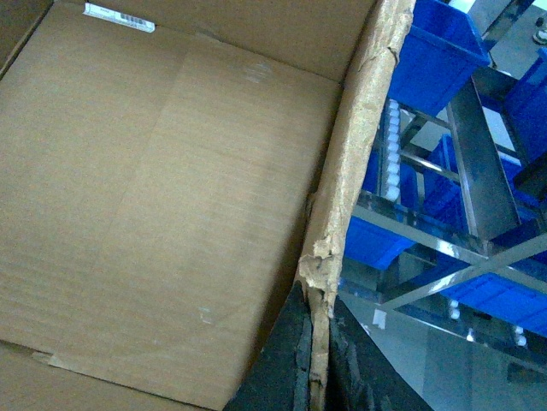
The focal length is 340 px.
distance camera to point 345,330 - 7.5 centimetres
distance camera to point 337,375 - 7.1 centimetres
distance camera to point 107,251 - 25.1 centimetres
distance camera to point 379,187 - 66.8 centimetres
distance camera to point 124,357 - 23.2 centimetres
